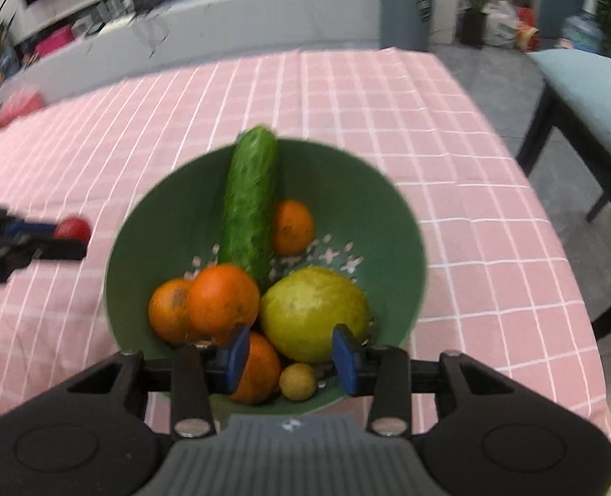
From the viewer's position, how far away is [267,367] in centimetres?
18.4

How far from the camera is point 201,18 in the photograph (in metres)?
1.30

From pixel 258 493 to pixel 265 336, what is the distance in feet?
0.53

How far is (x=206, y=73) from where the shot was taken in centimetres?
49.5

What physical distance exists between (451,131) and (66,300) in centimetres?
46.5

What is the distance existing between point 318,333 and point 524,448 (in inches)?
5.57

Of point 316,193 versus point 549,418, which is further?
point 316,193

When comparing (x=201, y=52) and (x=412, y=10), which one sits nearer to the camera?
(x=412, y=10)

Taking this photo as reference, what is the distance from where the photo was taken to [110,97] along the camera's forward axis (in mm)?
503

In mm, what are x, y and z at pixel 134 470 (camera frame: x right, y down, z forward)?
(-26, 35, 38)

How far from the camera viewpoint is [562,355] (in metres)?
0.20

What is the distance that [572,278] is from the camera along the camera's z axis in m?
0.24

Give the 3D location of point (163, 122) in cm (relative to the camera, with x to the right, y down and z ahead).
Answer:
(-19.7, -17.7, 41.7)

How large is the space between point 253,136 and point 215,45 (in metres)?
1.59

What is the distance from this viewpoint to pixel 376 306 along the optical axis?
0.736 feet

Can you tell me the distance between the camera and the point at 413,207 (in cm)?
29.9

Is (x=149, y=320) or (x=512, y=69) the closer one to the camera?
(x=149, y=320)

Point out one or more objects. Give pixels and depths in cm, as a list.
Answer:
- cucumber (250, 206): 21.5 cm
- green bowl (395, 219): 20.9 cm
- yellow lemon (315, 308): 18.3 cm
- small tan fruit (298, 381): 18.3 cm
- red fruit (73, 229): 18.4 cm
